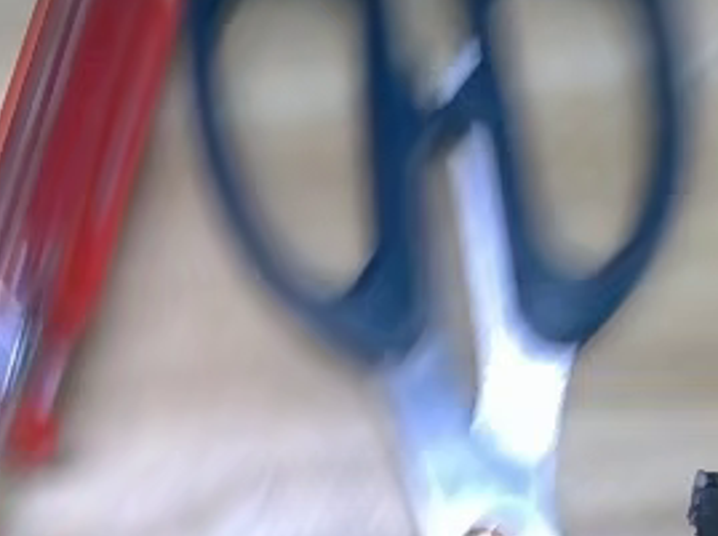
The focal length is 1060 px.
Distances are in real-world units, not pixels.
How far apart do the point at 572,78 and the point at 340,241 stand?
1.82 inches

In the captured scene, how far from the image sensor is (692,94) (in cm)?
17.9

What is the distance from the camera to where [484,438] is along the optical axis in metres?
0.16

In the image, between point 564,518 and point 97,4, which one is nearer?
point 564,518

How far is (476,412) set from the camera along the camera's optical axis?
0.519 ft

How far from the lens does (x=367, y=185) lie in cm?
17.4

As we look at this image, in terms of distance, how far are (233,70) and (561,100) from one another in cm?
5.3

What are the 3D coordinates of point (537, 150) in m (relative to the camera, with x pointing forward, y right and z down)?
(0.175, 0.028, -0.018)

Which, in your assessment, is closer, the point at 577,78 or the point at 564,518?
the point at 564,518

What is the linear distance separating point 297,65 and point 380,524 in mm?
76

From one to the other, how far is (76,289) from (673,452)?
0.301ft

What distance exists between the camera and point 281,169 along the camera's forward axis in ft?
0.56

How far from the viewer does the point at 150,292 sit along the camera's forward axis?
16.3 centimetres

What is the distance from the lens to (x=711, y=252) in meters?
0.17

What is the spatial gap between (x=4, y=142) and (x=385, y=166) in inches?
2.38

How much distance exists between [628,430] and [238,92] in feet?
0.27

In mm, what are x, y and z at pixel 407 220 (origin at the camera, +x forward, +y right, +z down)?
(168, 7, -7)

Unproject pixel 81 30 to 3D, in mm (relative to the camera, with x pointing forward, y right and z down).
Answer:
(173, -45, -38)

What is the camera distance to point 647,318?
0.16m

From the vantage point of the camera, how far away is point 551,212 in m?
0.17
